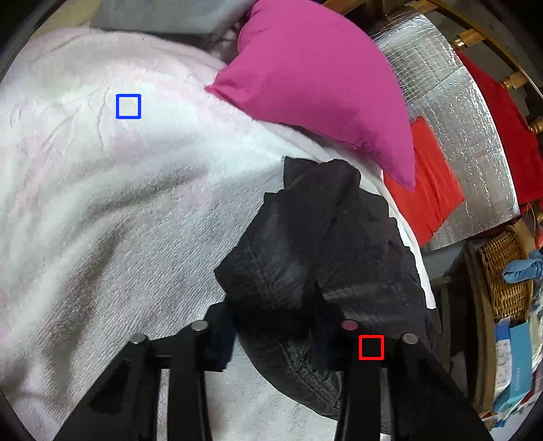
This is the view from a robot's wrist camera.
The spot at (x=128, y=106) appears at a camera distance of 13 centimetres.
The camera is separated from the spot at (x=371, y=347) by 6 centimetres.
